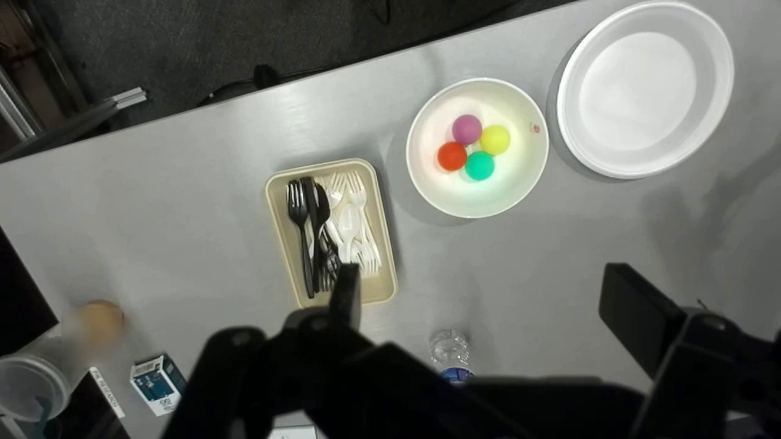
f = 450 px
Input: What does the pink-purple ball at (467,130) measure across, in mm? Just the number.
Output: 39
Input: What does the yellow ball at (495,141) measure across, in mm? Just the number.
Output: 39
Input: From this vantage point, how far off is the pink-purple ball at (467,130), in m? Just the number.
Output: 0.58
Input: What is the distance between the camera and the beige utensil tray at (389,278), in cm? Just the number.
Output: 68
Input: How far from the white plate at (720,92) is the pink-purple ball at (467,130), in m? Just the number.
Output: 0.33
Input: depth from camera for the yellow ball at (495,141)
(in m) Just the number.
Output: 0.59
